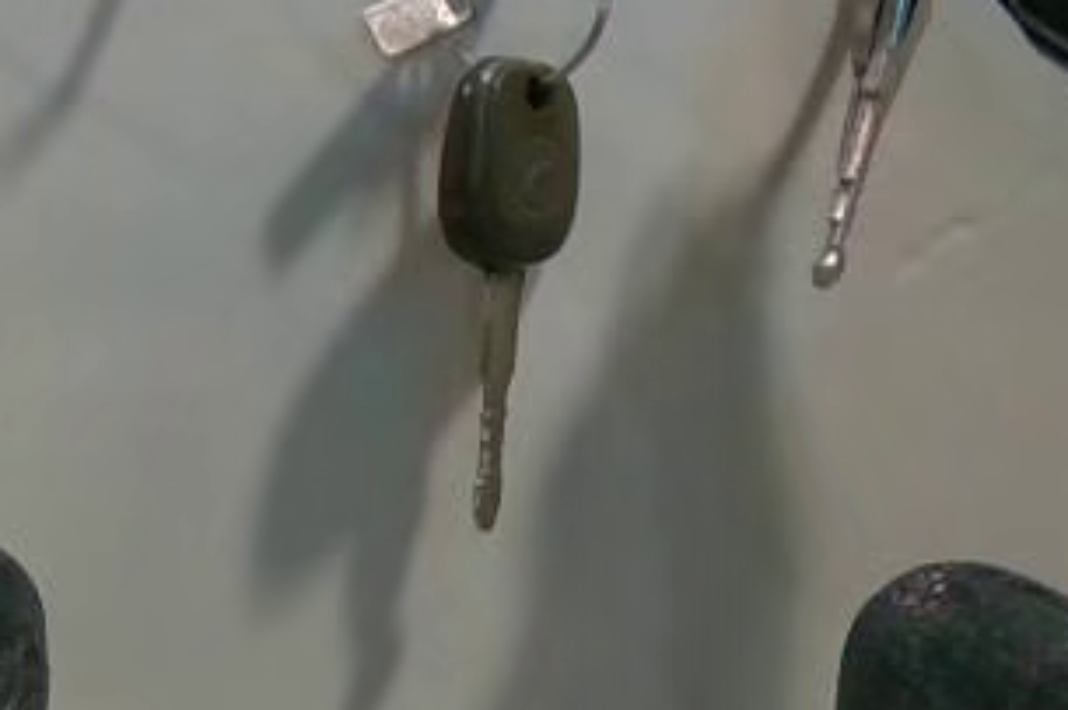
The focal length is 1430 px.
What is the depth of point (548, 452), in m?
0.260
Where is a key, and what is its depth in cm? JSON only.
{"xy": [512, 127], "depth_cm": 22.5}
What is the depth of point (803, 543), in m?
0.266
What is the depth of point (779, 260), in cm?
25.2
